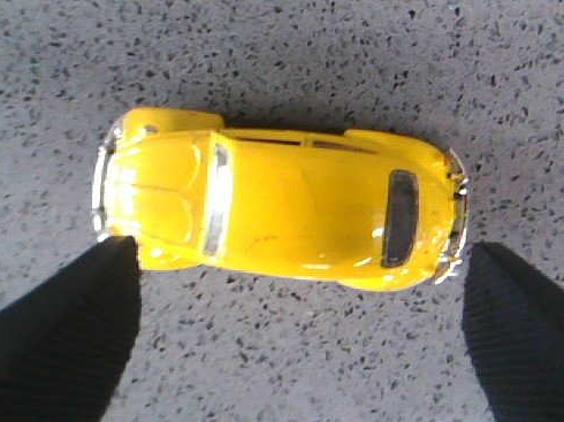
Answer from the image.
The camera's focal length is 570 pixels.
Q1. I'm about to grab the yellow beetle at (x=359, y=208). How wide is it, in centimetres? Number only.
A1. 4.2

